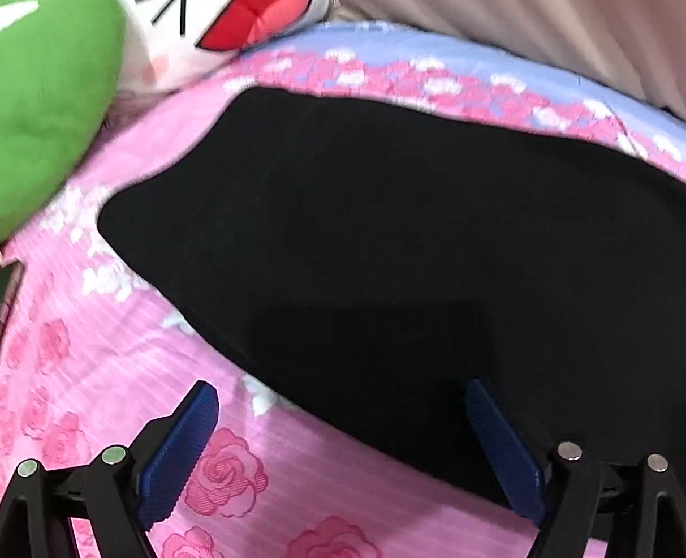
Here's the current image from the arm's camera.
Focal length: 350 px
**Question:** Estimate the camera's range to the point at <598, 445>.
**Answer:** ~10.2 cm

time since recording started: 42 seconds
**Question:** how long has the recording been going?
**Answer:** 42 seconds

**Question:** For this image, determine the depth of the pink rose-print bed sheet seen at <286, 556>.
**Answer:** ~9.9 cm

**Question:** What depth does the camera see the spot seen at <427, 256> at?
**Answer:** ~15.7 cm

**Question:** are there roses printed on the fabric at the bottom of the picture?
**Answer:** yes, there are pink roses printed on it.

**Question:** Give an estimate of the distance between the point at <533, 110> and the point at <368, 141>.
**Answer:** ~18.7 cm

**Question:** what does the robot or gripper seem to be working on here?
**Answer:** it looks like it's handling or folding a piece of black cloth laid out on a bed.

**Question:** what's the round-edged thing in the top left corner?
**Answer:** a green cushion or plush

